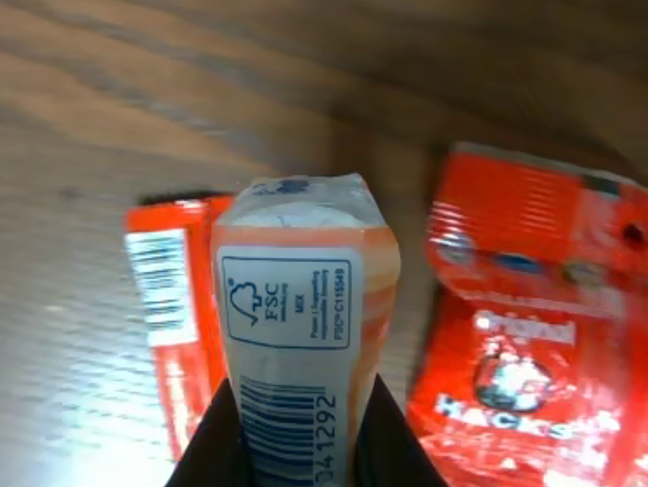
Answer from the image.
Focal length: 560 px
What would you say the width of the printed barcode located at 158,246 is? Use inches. Best guess: 0.6 inches.
